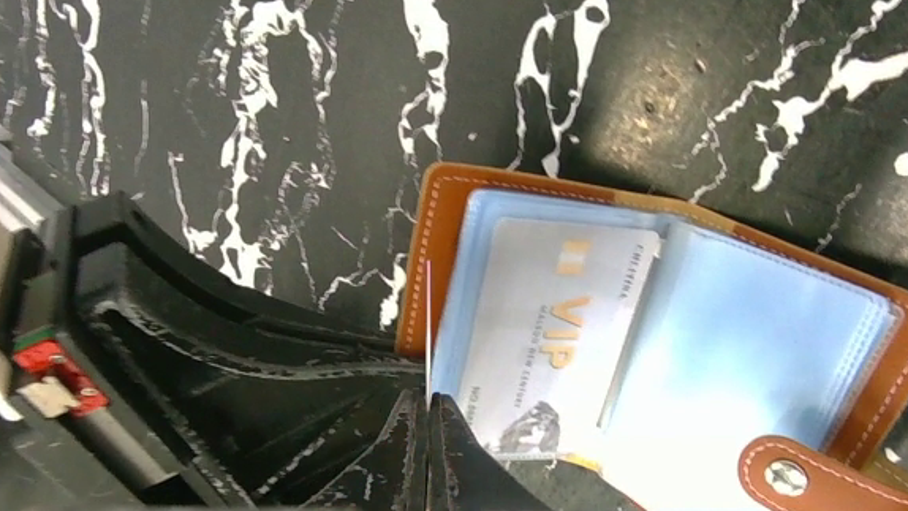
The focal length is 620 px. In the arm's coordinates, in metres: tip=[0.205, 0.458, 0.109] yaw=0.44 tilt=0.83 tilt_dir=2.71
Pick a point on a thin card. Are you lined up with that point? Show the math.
Thin card: pixel (563, 285)
Spot straight below the gripper: (544, 349)
Offset right in the image: about 0.006 m
Offset up in the image: about 0.022 m
Image right, in the arm's axes = (cos(yaw), sin(yaw)) = (cos(0.44), sin(0.44)) = (0.905, 0.426)
Image up, in the arm's axes = (-sin(yaw), cos(yaw)) = (-0.426, 0.905)
Move = offset right * image right + offset up * image up = 0.006 * (0.905, 0.426) + 0.022 * (-0.426, 0.905) = (-0.004, 0.022) m
Target = tip + move = (0.205, 0.458) + (-0.004, 0.022) = (0.201, 0.480) m
Distance to move = sqrt((-0.004)^2 + 0.022^2) = 0.022 m
Lined up (within 0.02 m)? 0.022 >= 0.02, so no
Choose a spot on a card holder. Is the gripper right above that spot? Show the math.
Card holder: pixel (869, 370)
Spot straight below the gripper: (544, 349)
Offset right in the image: about 0.086 m
Offset up in the image: about 0.008 m, after correcting for the viewing angle (in raw pixels, the point is below the landing spot)
Image right, in the arm's axes = (cos(yaw), sin(yaw)) = (cos(0.44), sin(0.44)) = (0.905, 0.426)
Image up, in the arm's axes = (-sin(yaw), cos(yaw)) = (-0.426, 0.905)
Move = offset right * image right + offset up * image up = 0.086 * (0.905, 0.426) + 0.008 * (-0.426, 0.905) = (0.074, 0.044) m
Target = tip + move = (0.205, 0.458) + (0.074, 0.044) = (0.279, 0.502) m
Distance to move = sqrt(0.074^2 + 0.044^2) = 0.086 m
Lined up (within 0.02 m)? 0.086 >= 0.02, so no
